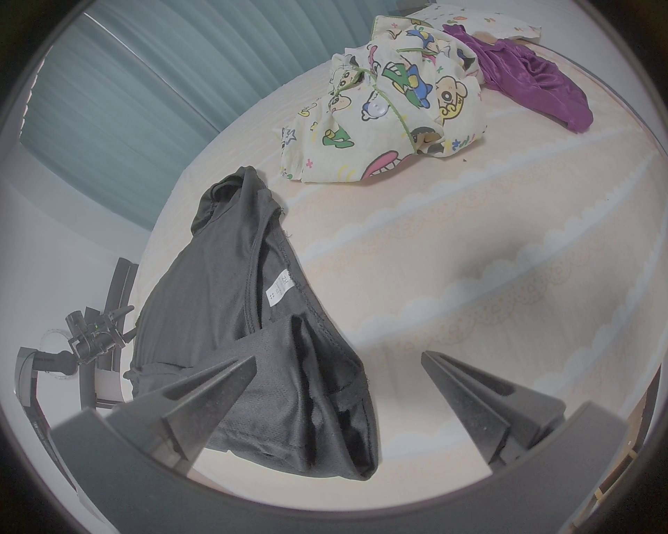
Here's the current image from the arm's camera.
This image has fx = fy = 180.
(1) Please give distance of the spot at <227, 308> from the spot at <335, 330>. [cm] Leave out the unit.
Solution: 11.5
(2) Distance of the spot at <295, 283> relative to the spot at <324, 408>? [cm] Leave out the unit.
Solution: 9.4
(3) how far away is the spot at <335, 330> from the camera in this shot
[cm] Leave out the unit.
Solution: 12.0
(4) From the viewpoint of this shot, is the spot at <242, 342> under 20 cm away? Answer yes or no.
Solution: yes
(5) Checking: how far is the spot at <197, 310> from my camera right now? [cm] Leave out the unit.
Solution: 18.7
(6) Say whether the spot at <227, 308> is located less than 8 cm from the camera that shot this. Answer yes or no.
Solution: no
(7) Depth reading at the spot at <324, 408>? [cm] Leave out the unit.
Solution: 8.9
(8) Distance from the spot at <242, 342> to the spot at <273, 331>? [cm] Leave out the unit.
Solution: 3.4
